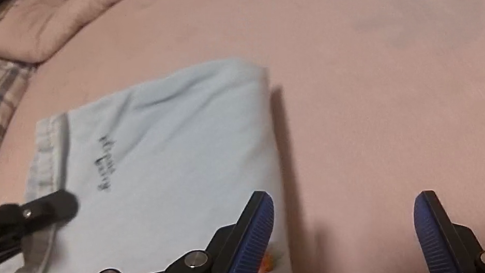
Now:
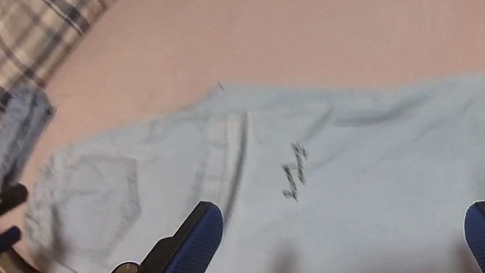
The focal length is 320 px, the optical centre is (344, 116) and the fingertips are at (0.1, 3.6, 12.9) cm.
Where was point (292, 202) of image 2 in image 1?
[106, 194]
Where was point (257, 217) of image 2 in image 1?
[86, 215]
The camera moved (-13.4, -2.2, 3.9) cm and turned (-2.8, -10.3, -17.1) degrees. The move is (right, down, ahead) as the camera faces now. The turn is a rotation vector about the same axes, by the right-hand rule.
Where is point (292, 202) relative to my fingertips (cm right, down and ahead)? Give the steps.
Same point in image 1: (106, 194)
Lens distortion: too large to triangulate
Estimated depth ≈ 16.6 cm
Right of the camera ≈ -2.8 cm
Down from the camera ≈ 4.7 cm
Offset = (right, down, depth) - fingertips = (-2.8, 4.7, 16.6) - (0.1, 3.6, 12.9) = (-2.9, 1.1, 3.7) cm
Would closing now pinch that exact spot? no
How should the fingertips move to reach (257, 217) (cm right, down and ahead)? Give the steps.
Same point in image 1: (86, 215)
Lens distortion: too large to triangulate
Estimated depth ≈ 16.4 cm
Right of the camera ≈ -4.8 cm
Down from the camera ≈ 5.6 cm
Offset = (right, down, depth) - fingertips = (-4.8, 5.6, 16.4) - (0.1, 3.6, 12.9) = (-4.9, 2.0, 3.5) cm
Would closing now pinch that exact spot? no
